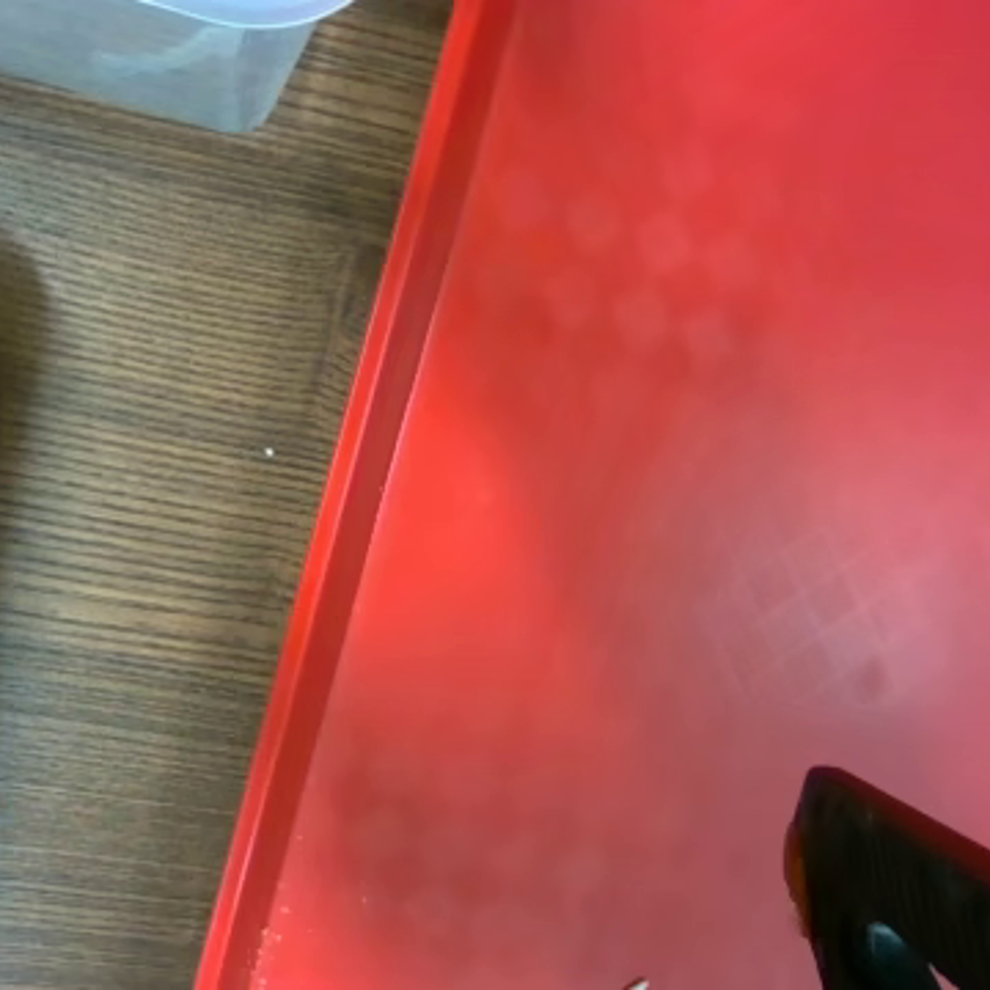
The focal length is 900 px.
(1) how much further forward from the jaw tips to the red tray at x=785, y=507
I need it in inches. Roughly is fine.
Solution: 5 in
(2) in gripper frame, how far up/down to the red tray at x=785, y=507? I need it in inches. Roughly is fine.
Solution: 1 in down
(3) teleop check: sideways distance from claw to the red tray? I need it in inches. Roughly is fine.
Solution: 4 in to the right
